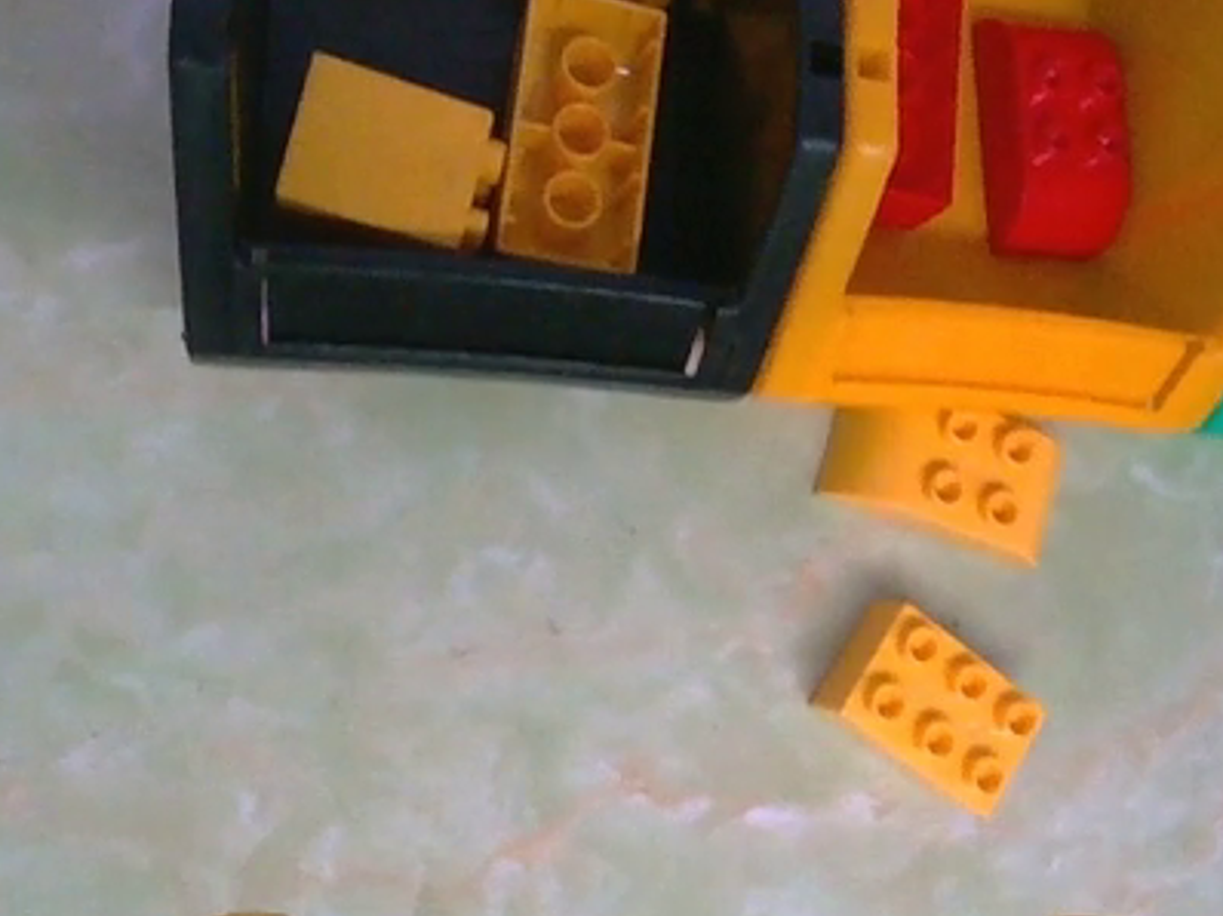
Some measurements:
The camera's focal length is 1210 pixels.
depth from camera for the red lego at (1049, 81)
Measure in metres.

Approximately 0.309 metres

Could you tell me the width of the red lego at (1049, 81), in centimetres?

Approximately 3.6 centimetres

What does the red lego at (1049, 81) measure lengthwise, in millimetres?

Approximately 58 millimetres

